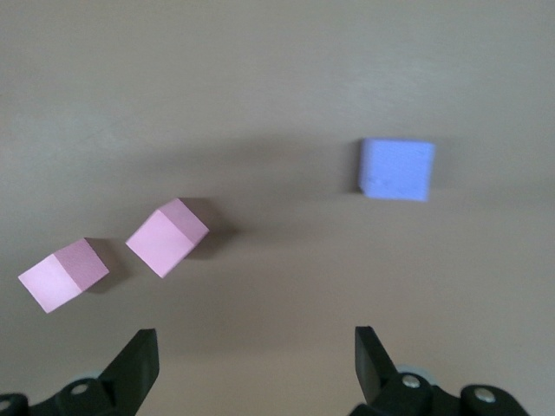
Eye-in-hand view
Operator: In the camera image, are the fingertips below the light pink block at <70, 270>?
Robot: Yes
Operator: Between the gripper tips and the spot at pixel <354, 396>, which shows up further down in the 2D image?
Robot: The spot at pixel <354, 396>
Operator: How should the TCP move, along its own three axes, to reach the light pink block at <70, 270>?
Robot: 9.7 in to the left; 1.8 in down; 9.8 in forward
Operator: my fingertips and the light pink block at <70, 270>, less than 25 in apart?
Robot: Yes
